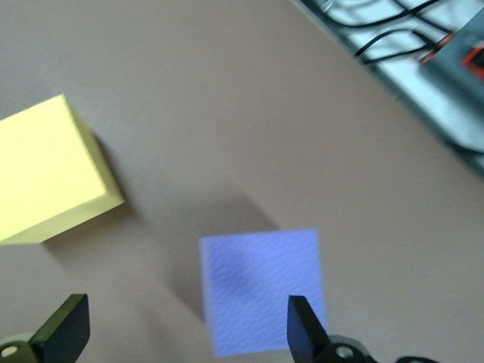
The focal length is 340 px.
Robot, how far forward along the gripper's axis is the purple block at x=251, y=270 from your fingertips in centimetres? Leave out the unit.
Answer: 1.5
For this frame, decide whether the end effector is aligned with the yellow block at x=34, y=168 to within 5 cm.
Answer: No
Is the gripper going to be short of the yellow block at x=34, y=168 even after moving 4 cm in the direction it points?
Answer: No
Looking at the gripper, is the purple block at x=251, y=270 off to its left or its right?
Answer: right
Determine the vertical component, in the gripper camera image, of the purple block at x=251, y=270's offset from the gripper's pointing line. Measure in centimetres. Leave out the unit. Count up as positive.
Answer: 1.7
